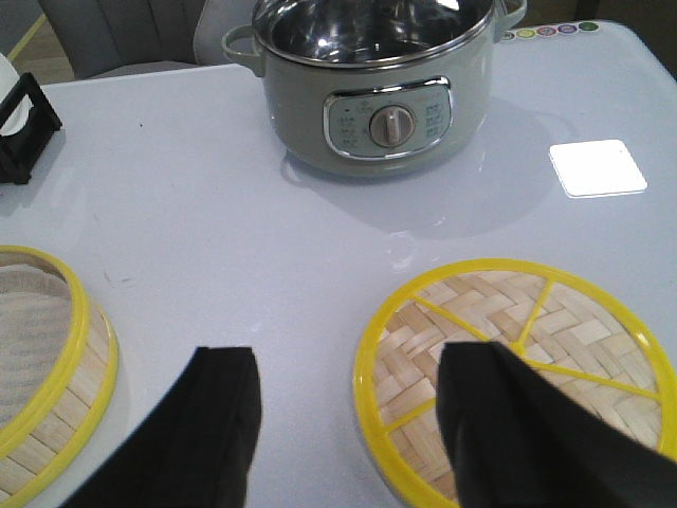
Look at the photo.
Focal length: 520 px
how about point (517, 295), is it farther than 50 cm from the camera no
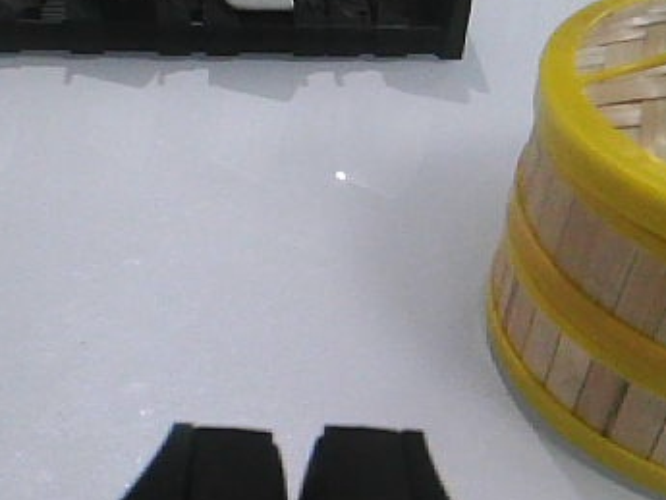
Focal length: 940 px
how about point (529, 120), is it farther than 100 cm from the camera no
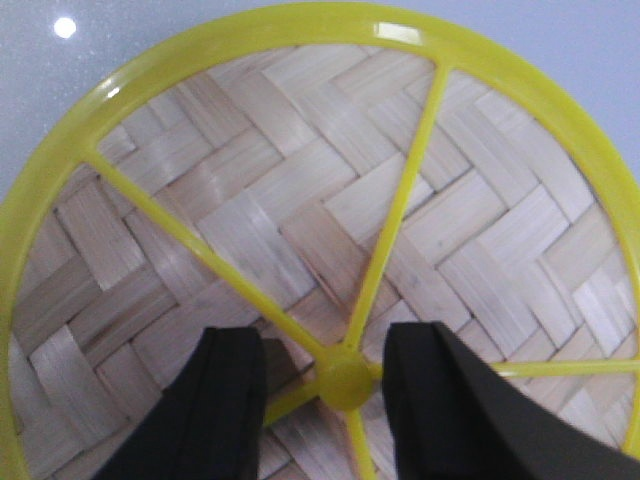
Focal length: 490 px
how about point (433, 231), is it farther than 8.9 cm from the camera yes
